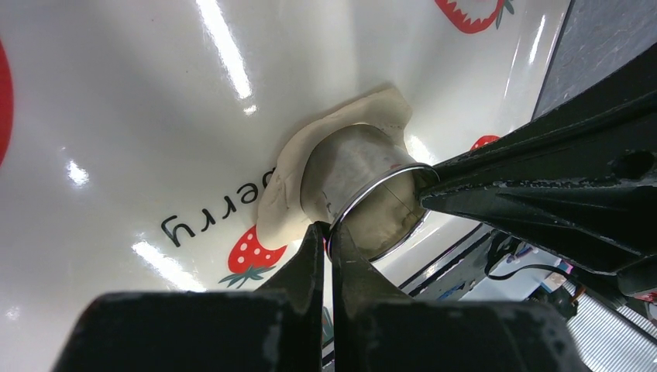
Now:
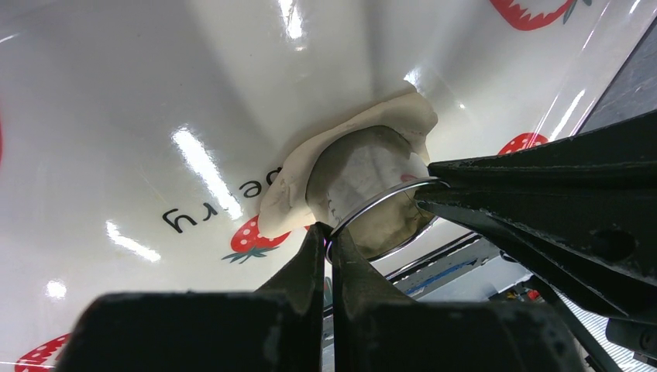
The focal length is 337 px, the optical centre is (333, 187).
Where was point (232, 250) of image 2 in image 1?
[229, 271]
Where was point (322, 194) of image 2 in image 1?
[317, 193]
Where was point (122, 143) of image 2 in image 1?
[129, 133]
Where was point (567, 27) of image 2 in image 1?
[500, 31]
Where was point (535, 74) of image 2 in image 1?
[484, 76]
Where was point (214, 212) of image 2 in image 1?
[212, 221]
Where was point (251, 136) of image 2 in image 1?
[249, 130]
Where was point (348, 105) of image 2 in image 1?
[333, 101]
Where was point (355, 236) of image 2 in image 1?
[354, 236]
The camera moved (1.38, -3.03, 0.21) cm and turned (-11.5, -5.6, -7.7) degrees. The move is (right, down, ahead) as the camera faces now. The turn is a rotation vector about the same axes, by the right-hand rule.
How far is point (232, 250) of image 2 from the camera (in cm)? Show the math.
In image 1: (229, 271)
Lens distortion: small
Without the rotation = (229, 271) rotated by (11.5, 5.6, 7.7) degrees = (261, 189)
Shift in y = 189 - 250 = -61 px
Pixels from centre = 189 - 187 = 2 px
Depth = (focal length · move down - pixels from centre · move ahead) / shift = (337 · (-3.03) - 2 · 0.21) / (-61) = (-1021.11 - 0.42) / (-61) = -1021.53 / (-61) = 16.7 cm
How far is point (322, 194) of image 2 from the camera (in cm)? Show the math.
In image 1: (317, 193)
Lens distortion: small
Without the rotation = (317, 193) rotated by (11.5, 5.6, 7.7) degrees = (354, 125)
Shift in y = 125 - 194 = -69 px
Pixels from centre = 125 - 187 = -62 px
Depth = (focal length · move down - pixels from centre · move ahead) / shift = (337 · (-3.03) - (-62) · 0.21) / (-69) = (-1021.11 - (-13.02)) / (-69) = -1008.09 / (-69) = 14.6 cm
